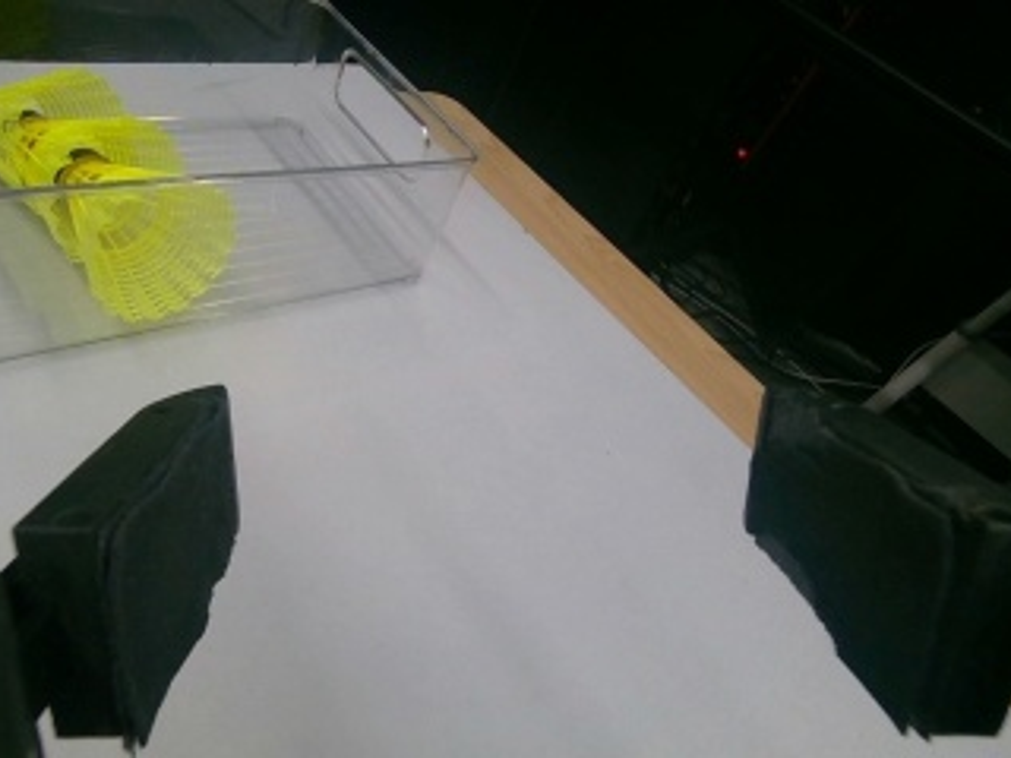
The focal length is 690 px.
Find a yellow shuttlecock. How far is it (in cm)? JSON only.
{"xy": [146, 232], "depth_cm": 24.0}
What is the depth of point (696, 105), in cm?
139.3
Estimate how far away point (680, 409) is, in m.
0.381
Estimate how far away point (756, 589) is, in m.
0.312
